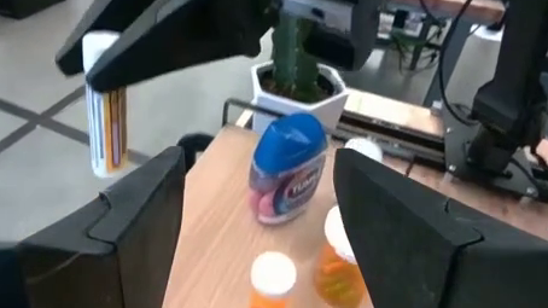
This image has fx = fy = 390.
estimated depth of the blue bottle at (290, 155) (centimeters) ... 30
